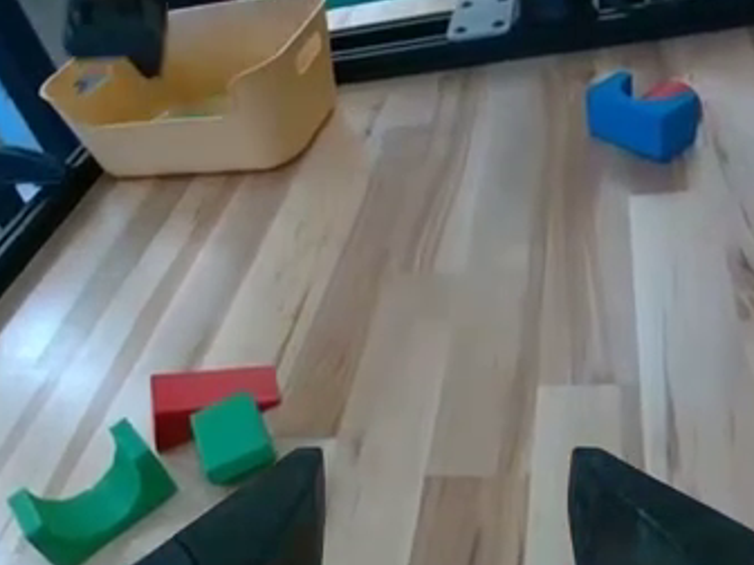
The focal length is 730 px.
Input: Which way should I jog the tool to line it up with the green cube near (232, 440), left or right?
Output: Looks like left.
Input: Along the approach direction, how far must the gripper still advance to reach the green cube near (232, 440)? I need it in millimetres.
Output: 188 mm ahead.
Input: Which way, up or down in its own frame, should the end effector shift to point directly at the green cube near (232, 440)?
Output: Move down.
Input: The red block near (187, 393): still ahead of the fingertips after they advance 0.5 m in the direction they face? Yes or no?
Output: no
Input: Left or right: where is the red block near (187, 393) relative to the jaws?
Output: Left for the red block near (187, 393).
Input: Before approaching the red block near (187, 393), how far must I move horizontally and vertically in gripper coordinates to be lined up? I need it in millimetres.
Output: Go 107 mm left and 79 mm down.
